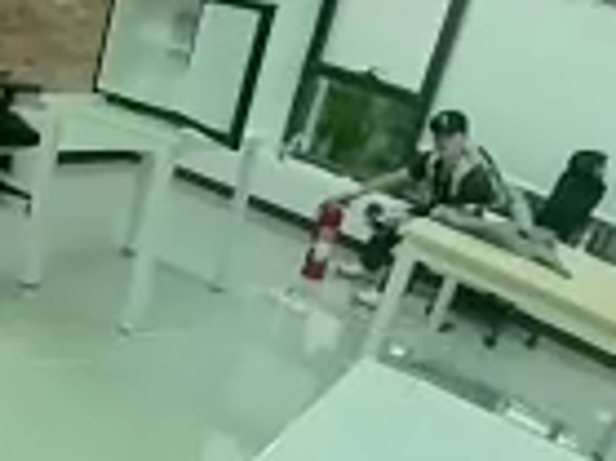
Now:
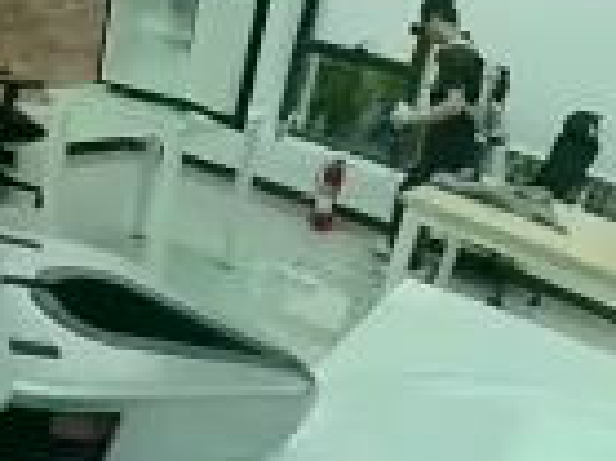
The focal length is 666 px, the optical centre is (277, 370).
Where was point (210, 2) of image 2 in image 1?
[213, 15]
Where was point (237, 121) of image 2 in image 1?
[232, 139]
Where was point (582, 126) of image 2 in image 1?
[588, 165]
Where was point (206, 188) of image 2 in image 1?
[201, 205]
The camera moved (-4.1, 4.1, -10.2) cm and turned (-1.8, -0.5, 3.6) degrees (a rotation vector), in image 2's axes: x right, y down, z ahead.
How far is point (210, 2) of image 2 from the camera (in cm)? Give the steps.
Match in image 1: (213, 15)
Lens distortion: too large to triangulate
Depth by eye ≈ 211.4 cm
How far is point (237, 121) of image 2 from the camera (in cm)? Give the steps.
Match in image 1: (232, 139)
Lens distortion: too large to triangulate
Depth by eye ≈ 212.9 cm
